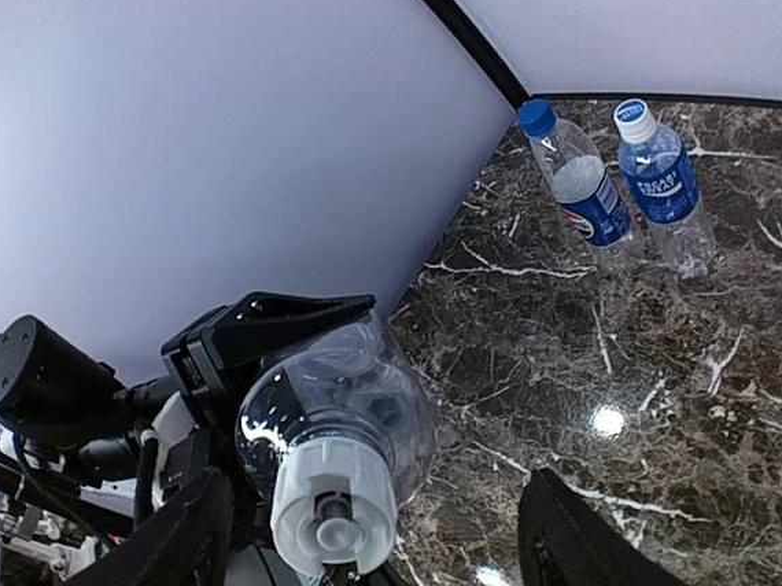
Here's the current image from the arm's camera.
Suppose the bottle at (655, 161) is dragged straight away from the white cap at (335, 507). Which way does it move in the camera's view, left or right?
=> right
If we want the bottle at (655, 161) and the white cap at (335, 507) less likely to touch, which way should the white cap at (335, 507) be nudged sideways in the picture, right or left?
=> left
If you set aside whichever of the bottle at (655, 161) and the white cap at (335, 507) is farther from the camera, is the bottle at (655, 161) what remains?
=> no
